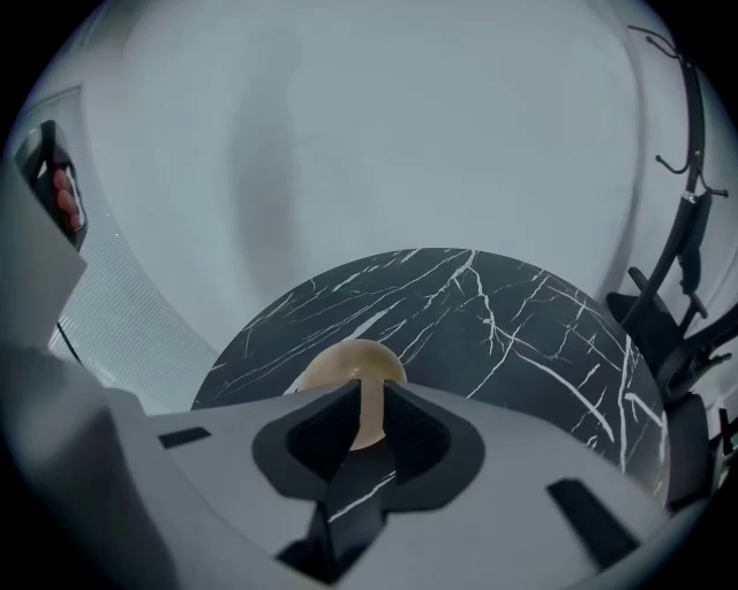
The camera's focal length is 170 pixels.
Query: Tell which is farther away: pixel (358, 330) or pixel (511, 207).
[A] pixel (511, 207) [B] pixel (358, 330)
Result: A
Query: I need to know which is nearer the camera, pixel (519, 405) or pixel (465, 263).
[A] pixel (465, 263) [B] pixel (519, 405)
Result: B
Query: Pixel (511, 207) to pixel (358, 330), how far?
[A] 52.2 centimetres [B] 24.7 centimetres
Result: A
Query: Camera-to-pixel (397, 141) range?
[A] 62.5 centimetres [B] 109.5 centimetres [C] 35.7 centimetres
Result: C
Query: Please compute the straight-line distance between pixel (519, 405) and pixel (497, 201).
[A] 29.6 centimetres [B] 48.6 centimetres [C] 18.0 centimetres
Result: B
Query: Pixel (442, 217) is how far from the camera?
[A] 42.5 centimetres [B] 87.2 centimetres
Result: A
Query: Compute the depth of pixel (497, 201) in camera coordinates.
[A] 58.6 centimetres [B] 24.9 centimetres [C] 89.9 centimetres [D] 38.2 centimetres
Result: D
